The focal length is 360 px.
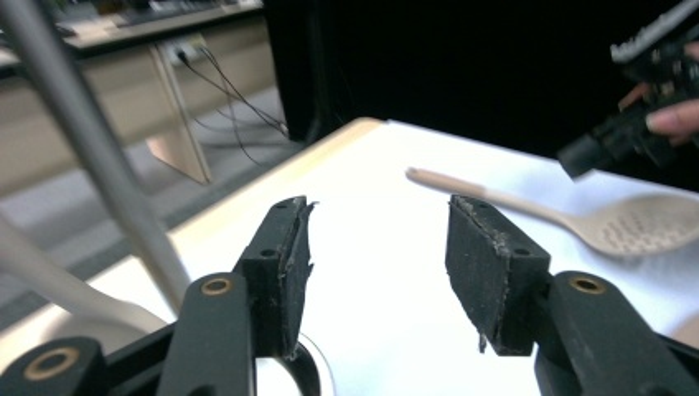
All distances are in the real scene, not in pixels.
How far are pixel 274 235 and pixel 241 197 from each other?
0.507 metres

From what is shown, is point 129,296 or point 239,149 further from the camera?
point 239,149

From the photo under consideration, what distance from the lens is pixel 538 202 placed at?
462 millimetres

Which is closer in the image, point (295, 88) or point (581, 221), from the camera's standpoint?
point (581, 221)

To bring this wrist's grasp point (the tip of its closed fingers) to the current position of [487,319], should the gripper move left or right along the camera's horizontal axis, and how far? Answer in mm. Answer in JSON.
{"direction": "right", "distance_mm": 22}

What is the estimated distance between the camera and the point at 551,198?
46.3 centimetres

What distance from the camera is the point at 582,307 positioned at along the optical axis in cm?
6.1

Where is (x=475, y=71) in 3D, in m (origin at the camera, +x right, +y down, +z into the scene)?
(0.408, -0.409, 1.153)

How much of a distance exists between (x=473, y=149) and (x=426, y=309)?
0.327 m

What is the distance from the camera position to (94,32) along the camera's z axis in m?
1.345

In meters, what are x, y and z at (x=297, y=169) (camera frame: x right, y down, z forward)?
(-0.089, -0.050, 0.618)

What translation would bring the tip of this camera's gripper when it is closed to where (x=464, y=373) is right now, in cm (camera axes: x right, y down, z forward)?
(8.6, 13.8, 18.3)

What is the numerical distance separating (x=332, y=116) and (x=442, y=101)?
508 mm

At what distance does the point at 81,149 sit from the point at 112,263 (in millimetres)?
1551

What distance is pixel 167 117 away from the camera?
1.577 m

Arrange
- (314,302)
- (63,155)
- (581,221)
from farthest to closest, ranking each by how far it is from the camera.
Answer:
(63,155), (581,221), (314,302)

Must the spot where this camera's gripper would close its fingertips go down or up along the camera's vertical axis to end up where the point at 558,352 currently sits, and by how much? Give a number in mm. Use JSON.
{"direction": "down", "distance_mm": 21}

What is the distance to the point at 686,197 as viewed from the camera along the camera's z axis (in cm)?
36.1

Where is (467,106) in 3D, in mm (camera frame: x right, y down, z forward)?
(406, -317, 1230)

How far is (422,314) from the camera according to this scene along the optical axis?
1.135 feet

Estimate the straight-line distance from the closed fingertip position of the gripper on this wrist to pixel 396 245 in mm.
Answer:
319

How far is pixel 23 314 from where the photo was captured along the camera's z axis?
124.5 centimetres

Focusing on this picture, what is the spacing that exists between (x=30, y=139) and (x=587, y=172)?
162.3 cm

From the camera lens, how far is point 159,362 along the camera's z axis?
2.57 inches

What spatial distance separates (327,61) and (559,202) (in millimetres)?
1201

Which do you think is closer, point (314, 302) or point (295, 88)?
point (314, 302)

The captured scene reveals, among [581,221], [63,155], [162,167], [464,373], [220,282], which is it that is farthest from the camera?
[162,167]
